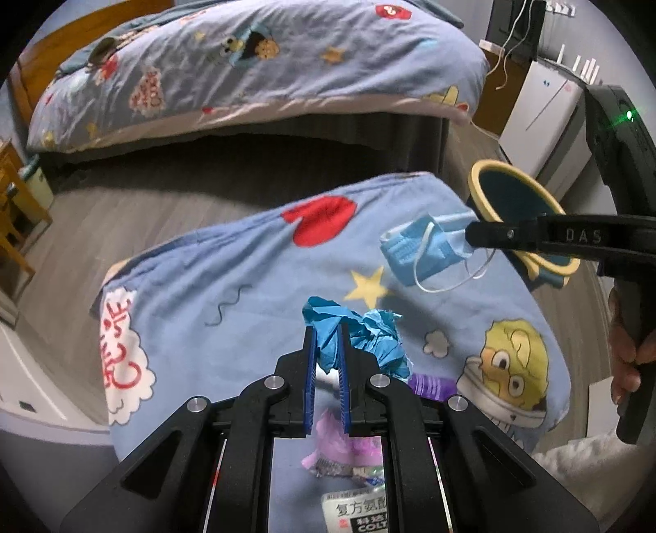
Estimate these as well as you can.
Kindly provide the distance between point [258, 103] and point [304, 386]. I need it in inches. Answer in JSON. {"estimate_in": 22.0}
In this picture, how far from the camera is point [304, 386]? I need it in inches. Answer in JSON. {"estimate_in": 2.9}
Work out how far point [285, 326] is from the camera's viewpoint. I need it in inches. Answer in JSON. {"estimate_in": 9.1}
